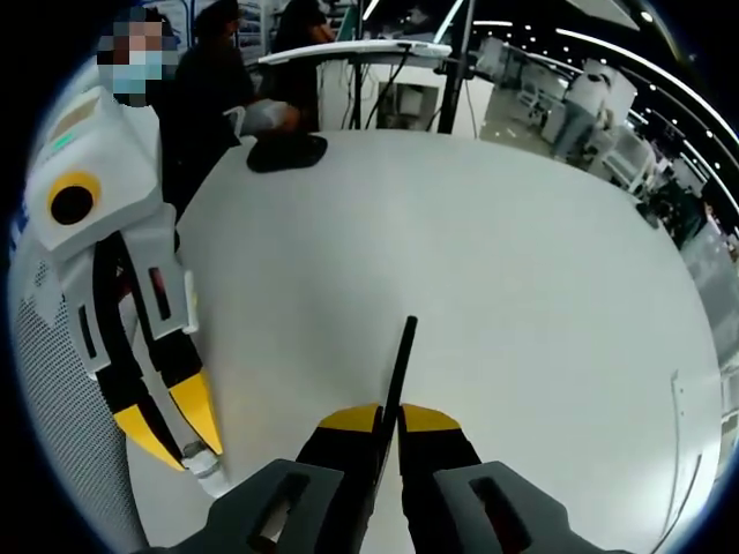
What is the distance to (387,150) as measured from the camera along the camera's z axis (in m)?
0.277

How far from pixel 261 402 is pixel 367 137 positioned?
1.092 ft

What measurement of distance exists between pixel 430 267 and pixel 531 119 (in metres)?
4.725

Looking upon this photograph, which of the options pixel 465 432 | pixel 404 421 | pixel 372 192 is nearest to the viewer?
pixel 404 421

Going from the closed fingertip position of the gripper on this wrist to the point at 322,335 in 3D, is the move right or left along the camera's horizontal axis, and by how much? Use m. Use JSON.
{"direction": "left", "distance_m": 0.039}

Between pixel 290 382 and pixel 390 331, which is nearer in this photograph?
pixel 290 382

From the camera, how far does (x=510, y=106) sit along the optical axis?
3.095m

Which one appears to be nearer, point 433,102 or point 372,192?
point 372,192

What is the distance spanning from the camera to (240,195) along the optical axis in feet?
0.713

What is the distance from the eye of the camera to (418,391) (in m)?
0.129

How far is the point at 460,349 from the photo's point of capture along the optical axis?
0.145 metres

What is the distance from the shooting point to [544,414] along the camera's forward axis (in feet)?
0.392

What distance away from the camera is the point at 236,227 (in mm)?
191

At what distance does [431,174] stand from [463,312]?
0.170 m

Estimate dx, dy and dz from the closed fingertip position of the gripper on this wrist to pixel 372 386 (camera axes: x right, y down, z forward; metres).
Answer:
(-0.008, -0.006, 0.005)

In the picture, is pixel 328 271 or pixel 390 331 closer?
pixel 390 331

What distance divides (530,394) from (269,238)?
228 mm

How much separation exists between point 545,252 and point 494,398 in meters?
0.156

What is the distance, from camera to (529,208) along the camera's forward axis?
238 millimetres

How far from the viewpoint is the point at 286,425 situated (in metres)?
0.113

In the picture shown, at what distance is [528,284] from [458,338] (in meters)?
0.085

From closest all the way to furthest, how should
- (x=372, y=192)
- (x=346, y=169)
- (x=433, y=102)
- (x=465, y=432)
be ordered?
(x=465, y=432)
(x=372, y=192)
(x=346, y=169)
(x=433, y=102)

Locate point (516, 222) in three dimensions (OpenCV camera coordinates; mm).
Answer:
(142, -67, 219)

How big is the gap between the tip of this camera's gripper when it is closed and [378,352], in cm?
2.8

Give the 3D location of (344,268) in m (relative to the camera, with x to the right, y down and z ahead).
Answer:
(-0.025, -0.013, 0.173)

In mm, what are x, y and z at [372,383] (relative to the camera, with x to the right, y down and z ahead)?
(-4, 55, 131)

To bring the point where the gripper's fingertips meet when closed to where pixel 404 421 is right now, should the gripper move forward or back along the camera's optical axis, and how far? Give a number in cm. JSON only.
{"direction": "back", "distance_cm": 4.2}
